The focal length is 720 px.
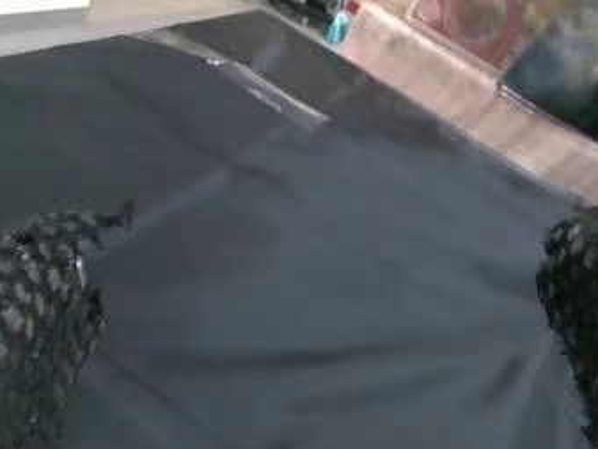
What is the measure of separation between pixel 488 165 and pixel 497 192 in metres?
0.049

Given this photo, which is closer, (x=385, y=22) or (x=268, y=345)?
(x=268, y=345)

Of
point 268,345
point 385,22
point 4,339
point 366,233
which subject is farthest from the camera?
point 385,22

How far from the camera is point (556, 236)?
0.325 feet

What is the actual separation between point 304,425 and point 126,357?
2.75 inches

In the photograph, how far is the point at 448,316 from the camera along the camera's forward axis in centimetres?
37.9

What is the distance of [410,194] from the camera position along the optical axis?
482mm

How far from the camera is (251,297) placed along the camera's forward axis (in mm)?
311

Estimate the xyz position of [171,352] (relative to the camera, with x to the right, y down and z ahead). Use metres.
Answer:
(-0.046, 0.047, 0.261)

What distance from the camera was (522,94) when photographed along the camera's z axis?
979 millimetres

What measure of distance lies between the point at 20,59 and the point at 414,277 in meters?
0.244

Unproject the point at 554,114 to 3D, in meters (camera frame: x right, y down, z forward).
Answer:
(0.346, -0.150, 0.979)

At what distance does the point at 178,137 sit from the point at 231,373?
0.548 feet

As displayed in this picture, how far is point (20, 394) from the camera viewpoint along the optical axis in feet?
0.224

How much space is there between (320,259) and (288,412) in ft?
0.359

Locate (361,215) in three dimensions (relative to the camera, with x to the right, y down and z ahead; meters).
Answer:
(0.037, -0.006, 0.423)

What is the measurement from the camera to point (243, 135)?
431 millimetres

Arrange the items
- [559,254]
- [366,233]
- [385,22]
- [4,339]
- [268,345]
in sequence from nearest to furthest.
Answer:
1. [4,339]
2. [559,254]
3. [268,345]
4. [366,233]
5. [385,22]

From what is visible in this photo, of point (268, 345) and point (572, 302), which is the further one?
point (268, 345)

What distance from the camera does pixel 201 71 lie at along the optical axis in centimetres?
47.8

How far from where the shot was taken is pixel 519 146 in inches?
39.47

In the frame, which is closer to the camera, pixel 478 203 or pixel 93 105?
pixel 93 105

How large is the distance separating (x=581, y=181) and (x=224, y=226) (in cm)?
77.5
